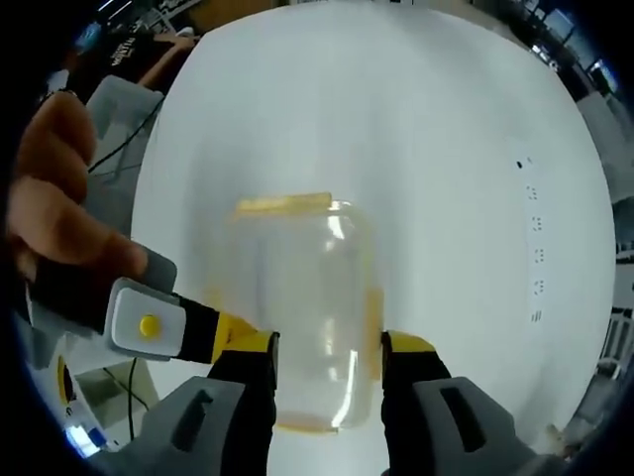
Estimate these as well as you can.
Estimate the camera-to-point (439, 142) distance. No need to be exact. About 192 mm
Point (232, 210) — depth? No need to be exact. About 208 mm
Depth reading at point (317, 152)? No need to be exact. About 204 mm
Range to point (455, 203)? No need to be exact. About 186 mm
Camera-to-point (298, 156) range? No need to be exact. About 206 mm
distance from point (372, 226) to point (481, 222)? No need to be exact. About 126 mm
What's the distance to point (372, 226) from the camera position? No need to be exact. About 192 mm
